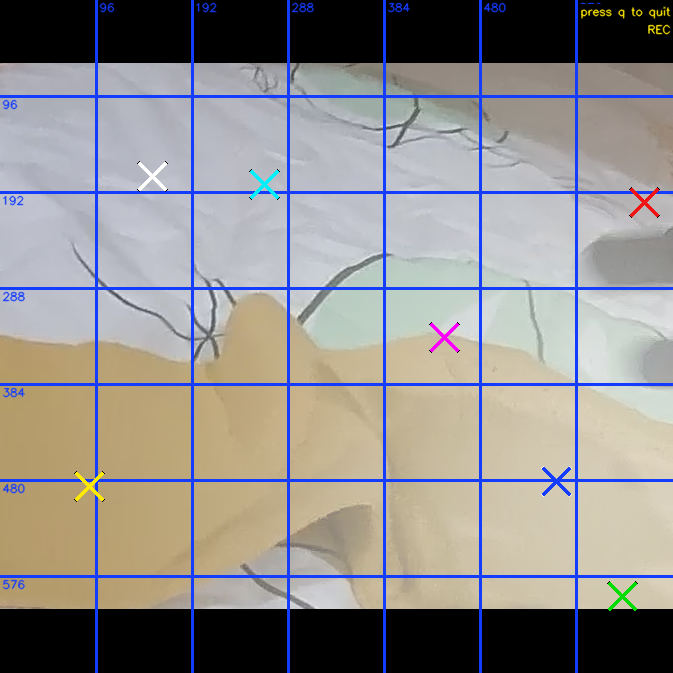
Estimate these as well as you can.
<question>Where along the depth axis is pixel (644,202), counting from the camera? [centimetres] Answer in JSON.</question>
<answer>{"estimate_cm": 66.4}</answer>
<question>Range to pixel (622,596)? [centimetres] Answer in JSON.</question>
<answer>{"estimate_cm": 22.4}</answer>
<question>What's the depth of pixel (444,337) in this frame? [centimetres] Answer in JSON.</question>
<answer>{"estimate_cm": 34.0}</answer>
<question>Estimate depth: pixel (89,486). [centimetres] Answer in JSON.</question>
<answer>{"estimate_cm": 19.0}</answer>
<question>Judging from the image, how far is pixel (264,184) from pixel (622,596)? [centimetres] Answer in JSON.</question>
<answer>{"estimate_cm": 30.3}</answer>
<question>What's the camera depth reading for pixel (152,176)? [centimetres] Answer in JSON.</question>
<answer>{"estimate_cm": 40.7}</answer>
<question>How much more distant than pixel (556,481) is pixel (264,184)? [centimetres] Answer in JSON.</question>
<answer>{"estimate_cm": 16.6}</answer>
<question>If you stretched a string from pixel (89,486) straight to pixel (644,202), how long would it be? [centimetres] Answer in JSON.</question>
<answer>{"estimate_cm": 61.9}</answer>
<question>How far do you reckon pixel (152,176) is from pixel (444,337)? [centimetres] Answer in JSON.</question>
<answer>{"estimate_cm": 18.6}</answer>
